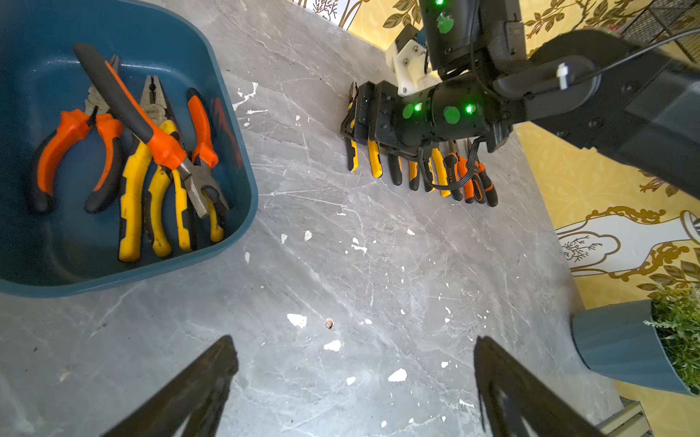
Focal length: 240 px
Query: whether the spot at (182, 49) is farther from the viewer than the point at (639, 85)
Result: yes
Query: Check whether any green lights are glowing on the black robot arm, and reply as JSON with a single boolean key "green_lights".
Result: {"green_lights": true}
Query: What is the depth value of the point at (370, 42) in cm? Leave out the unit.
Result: 56.6
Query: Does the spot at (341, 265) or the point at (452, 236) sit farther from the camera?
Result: point at (452, 236)
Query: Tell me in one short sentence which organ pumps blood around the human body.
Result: The heart pumps blood around the human body.
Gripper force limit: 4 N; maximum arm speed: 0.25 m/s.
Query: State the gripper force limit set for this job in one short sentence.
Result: The gripper force limit is 4 N.
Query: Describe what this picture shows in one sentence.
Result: A black robot arm with green lights reaches over a row of hand tools on a grey marbled table, with a blue bin holding more tools to the left and a plant in a pot to the right.
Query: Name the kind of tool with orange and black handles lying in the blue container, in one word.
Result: Pliers
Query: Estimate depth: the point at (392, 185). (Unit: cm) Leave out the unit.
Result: 39.8
